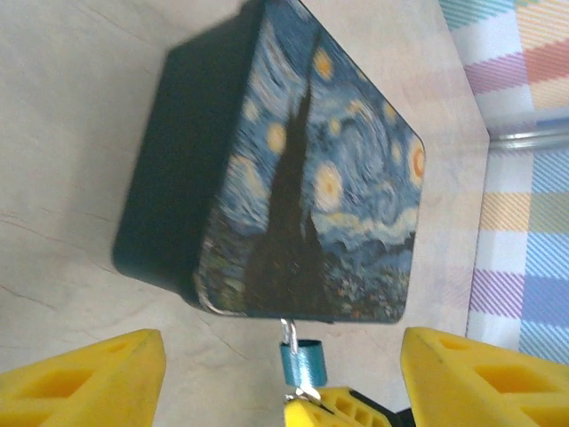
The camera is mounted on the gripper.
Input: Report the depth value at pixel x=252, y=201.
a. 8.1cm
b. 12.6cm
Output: b
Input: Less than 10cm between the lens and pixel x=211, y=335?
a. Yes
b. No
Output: b
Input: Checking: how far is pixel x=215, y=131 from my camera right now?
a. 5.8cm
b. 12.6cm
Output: b
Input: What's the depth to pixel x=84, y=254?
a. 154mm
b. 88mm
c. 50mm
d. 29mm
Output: a
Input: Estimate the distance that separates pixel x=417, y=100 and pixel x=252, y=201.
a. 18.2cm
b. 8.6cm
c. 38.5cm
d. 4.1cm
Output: c
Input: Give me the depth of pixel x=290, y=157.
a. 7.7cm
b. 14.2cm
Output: b
